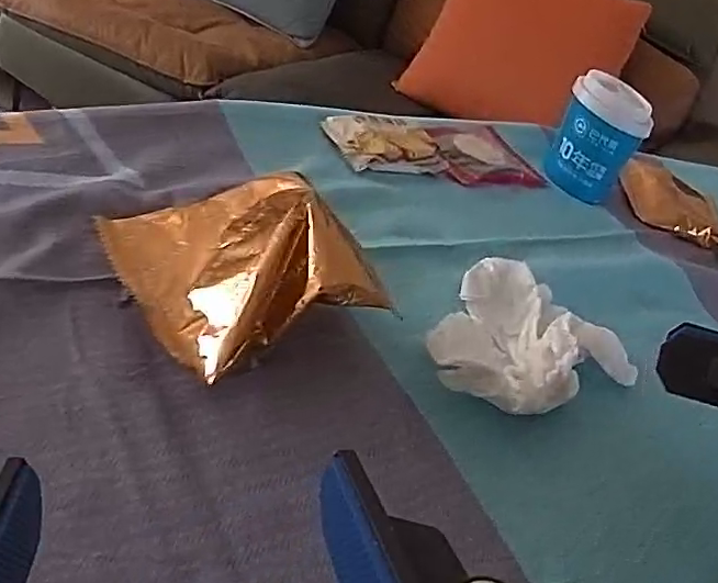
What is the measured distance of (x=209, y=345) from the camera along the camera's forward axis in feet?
0.672

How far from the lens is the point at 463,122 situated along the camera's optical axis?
0.449 metres

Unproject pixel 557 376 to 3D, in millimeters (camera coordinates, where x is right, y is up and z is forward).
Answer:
(74, -30, 242)

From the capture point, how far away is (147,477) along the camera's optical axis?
17.6cm

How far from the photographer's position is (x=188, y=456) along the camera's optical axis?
0.611ft

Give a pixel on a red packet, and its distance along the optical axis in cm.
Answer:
(486, 160), 41.2 cm

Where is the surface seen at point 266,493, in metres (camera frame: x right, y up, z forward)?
(-0.025, -0.058, 0.187)

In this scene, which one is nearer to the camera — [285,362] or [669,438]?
[285,362]

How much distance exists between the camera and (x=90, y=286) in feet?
0.718

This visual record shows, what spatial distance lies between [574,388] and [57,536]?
0.186 meters

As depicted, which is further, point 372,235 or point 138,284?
point 372,235

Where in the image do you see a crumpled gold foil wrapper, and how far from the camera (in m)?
(247, 267), 0.219 m

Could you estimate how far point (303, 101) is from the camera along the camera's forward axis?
1.228m

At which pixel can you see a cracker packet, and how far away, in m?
(377, 144), 0.369 m

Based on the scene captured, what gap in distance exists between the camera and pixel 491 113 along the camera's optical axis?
4.269 feet

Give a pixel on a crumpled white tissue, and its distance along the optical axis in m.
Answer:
[519, 347], 0.259 m

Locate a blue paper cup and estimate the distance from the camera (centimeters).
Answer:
(602, 138), 41.9 centimeters

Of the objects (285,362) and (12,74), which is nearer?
(285,362)

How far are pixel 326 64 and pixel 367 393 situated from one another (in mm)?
1257

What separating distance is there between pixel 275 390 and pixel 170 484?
53mm

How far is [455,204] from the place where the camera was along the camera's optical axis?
14.14 inches

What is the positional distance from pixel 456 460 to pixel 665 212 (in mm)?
333
